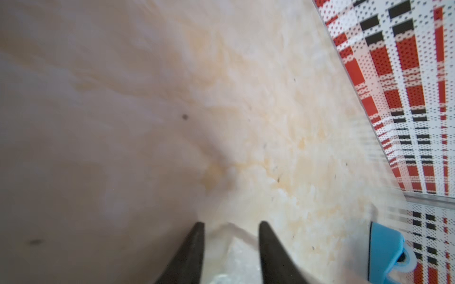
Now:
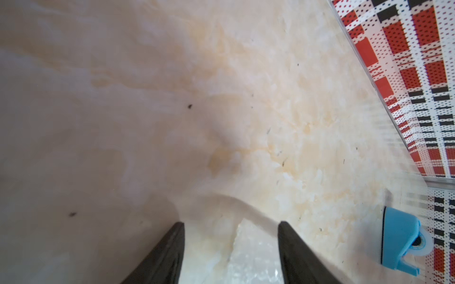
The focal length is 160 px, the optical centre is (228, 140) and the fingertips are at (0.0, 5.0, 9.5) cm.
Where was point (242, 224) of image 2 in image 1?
[232, 245]
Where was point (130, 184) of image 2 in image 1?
[113, 203]
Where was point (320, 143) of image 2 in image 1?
[313, 158]
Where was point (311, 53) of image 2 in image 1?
[306, 70]
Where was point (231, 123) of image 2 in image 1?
[228, 137]
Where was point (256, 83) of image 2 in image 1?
[254, 95]
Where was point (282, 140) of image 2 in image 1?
[277, 155]
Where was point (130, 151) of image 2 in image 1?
[115, 165]
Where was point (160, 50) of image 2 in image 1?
[157, 55]
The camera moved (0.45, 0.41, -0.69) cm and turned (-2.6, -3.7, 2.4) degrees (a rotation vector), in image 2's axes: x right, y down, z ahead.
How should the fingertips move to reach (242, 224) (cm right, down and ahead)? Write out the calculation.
Same point in image 1: (232, 245)
Lens distortion: small, but non-square pixels can throw off triangulation
Depth: about 12.2 cm
Right of the camera: about 1.0 cm
Down from the camera: about 6.0 cm
Offset = (right, down, depth) - fingertips = (1.0, 6.0, 12.2) - (0.0, 5.0, 9.5) = (1.0, 1.0, 2.7) cm
Would closing now pinch that exact spot? no
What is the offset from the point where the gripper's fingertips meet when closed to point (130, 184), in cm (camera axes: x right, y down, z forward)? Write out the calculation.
Same point in image 1: (113, 203)
Lens distortion: small
Without the rotation = (113, 203) rotated by (2.6, 3.7, -2.4) degrees = (132, 197)
Shift in y = 197 - 184 = 13 px
Pixels from centre = 197 - 140 = 57 px
Depth = (focal length * move down - pixels from centre * move ahead) / shift = (160 * 0.41 - 57 * (-0.69)) / 13 = (65.6 - (-39.33)) / 13 = 104.93 / 13 = 8.1 cm
Right of the camera = (x - centre x) * depth / focal length = (130 - 228) * 8.1 / 160 = -5.0 cm
Down from the camera = (y - centre y) * depth / focal length = (184 - 140) * 8.1 / 160 = 2.2 cm
Offset = (right, down, depth) - fingertips = (-5.0, 2.2, 8.1) - (0.0, 5.0, 9.5) = (-5.0, -2.8, -1.4) cm
Would closing now pinch that exact spot? no
